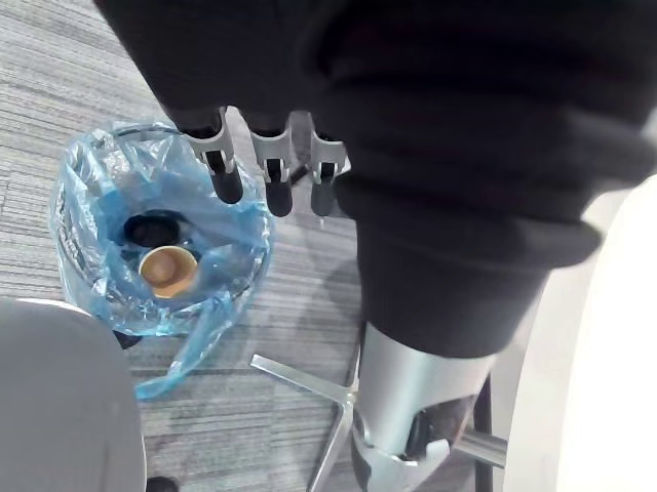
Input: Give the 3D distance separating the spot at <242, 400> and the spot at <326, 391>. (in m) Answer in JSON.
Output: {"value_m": 0.168}
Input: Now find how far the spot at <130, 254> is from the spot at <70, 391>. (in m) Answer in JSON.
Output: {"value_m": 0.397}
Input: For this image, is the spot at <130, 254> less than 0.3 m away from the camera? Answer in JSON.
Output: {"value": false}
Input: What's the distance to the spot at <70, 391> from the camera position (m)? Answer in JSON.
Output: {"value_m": 0.140}
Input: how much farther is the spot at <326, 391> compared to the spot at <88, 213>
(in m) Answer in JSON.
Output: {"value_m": 0.342}
